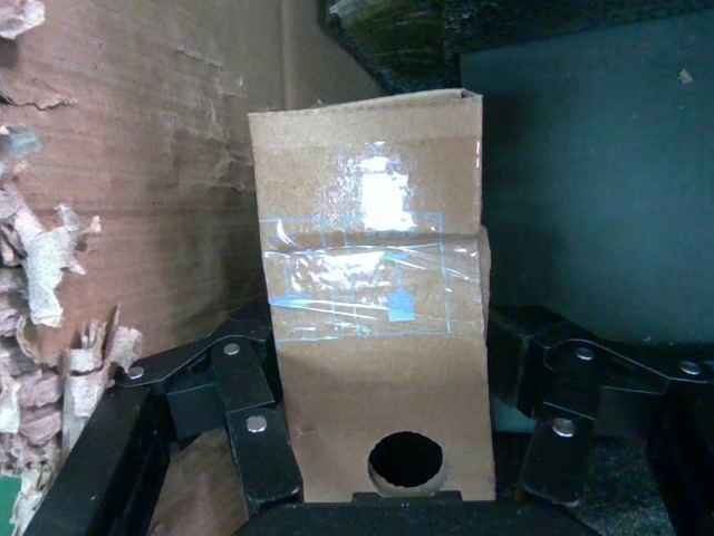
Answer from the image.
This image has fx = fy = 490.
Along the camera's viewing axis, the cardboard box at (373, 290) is 4.7 inches out.
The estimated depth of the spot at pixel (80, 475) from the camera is 3.2 inches.
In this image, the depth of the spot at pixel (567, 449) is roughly 3.4 inches.
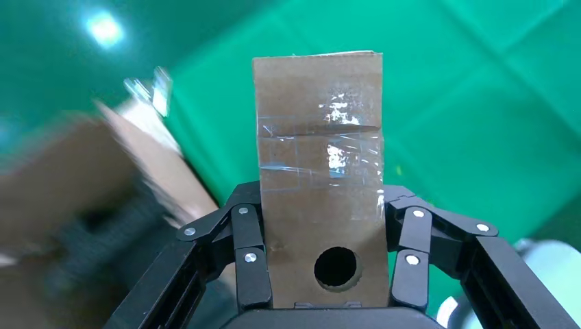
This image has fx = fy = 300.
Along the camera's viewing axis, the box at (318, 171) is 4.2 inches out.
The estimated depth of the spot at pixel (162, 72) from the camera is 17.8 inches.
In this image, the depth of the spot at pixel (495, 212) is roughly 16.8 inches.
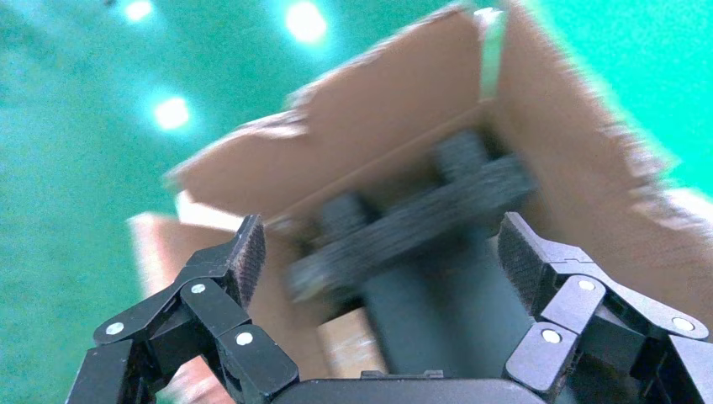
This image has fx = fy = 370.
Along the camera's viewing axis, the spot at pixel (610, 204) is 8.2 inches out.
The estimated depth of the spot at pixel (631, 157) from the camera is 7.0 inches.
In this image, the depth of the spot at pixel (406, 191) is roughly 14.9 inches.
